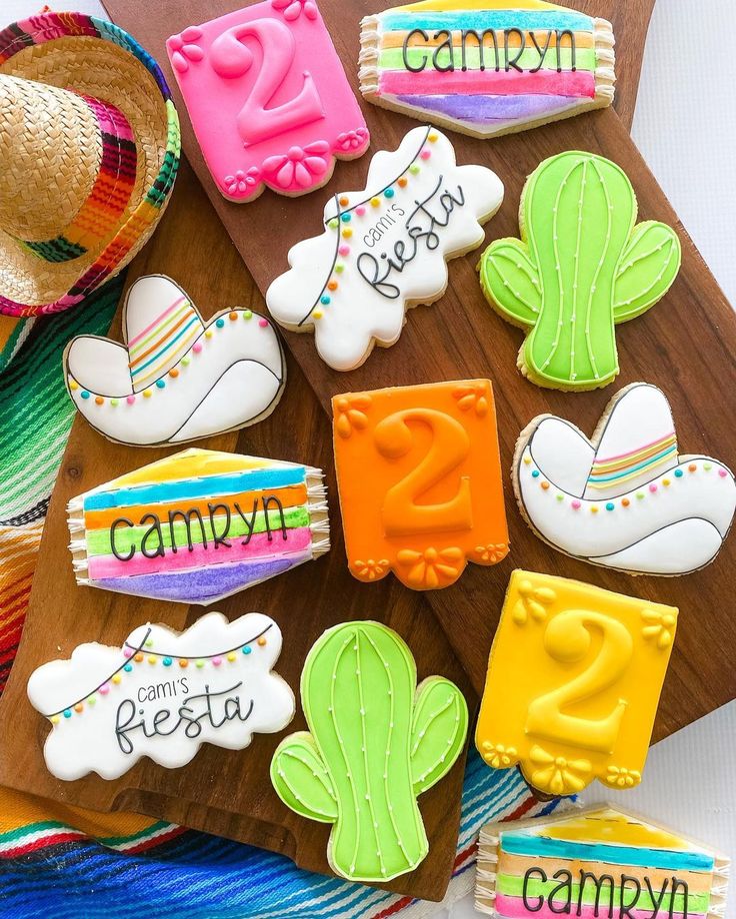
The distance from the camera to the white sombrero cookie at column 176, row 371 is 49 cm.
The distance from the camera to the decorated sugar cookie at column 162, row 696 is 49 cm.
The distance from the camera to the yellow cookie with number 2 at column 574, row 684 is 47 cm.
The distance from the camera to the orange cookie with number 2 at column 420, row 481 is 46 cm.
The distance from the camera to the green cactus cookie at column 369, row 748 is 48 cm.
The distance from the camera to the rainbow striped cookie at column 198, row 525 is 49 cm.
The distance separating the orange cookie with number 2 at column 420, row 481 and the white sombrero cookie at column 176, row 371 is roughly 11 cm.
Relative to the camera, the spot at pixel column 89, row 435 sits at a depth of 51 cm.
